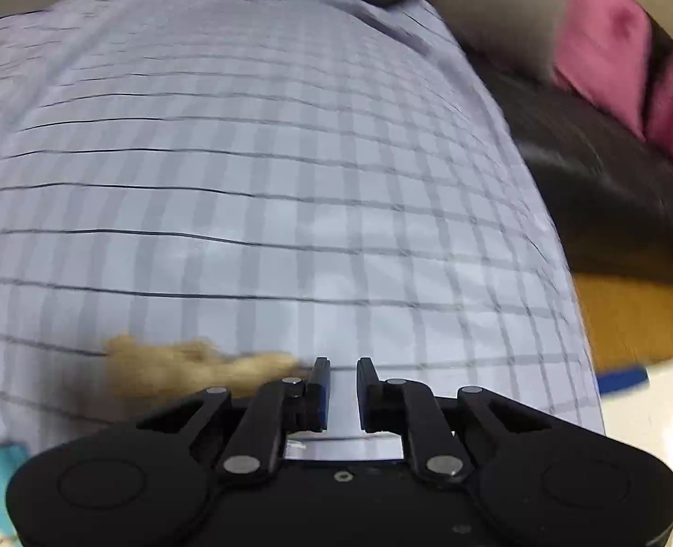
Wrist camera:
depth at the spot at pixel (423, 224) (centimeters)	24.3
the spot at pixel (597, 125) camera depth (centimeters)	59.7
depth at the spot at pixel (328, 226) (centimeters)	22.4
farther from lens, the spot at pixel (108, 221) or the spot at pixel (585, 189)	spot at pixel (585, 189)
measured depth of the spot at pixel (118, 90) (centimeters)	24.6
the spot at pixel (579, 415) depth (from camera) (centimeters)	19.5
est. distance the spot at pixel (328, 226) to the spot at pixel (108, 221) (centimeters)	14.5
